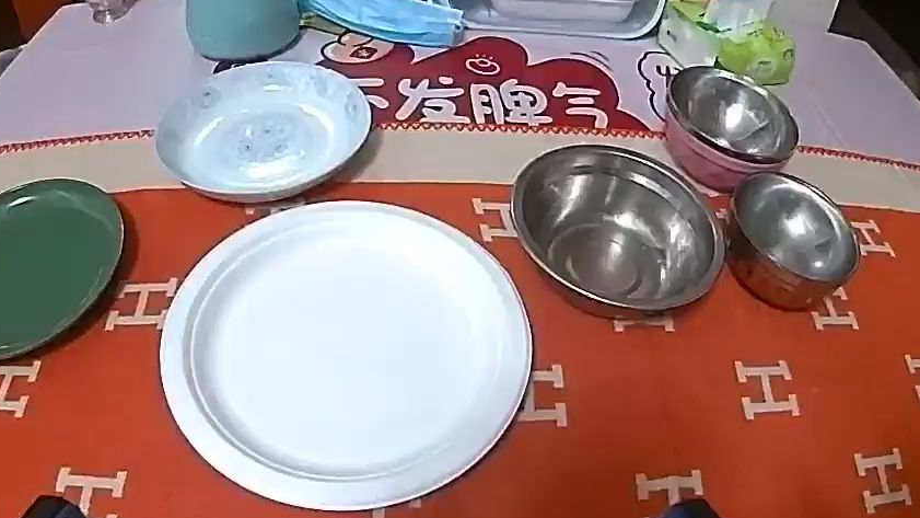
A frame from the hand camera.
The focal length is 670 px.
- which is narrower irl: the large round white plate located at x=347, y=356 or the small round dark green plate located at x=23, y=269? Format: JSON
- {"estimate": "small round dark green plate"}
- Is the large round white plate located at x=347, y=356 positioned on the right or on the left of the pink bowl located at x=729, y=124, as seen in the image? Format: JSON
- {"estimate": "left"}
- Moving the small round dark green plate located at x=23, y=269 toward the large round white plate located at x=347, y=356: is that a move to the left or to the right in this view? Format: JSON
- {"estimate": "right"}
- Up or down in the image: which way must the smaller steel bowl located at x=793, y=242 move to reach the pale blue-patterned shallow dish located at x=260, y=129? Format: JSON
- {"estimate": "up"}
- Looking at the blue face mask, would the smaller steel bowl located at x=793, y=242 have to come closer to the camera or go farther from it to end up there? Format: JSON
- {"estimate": "farther"}
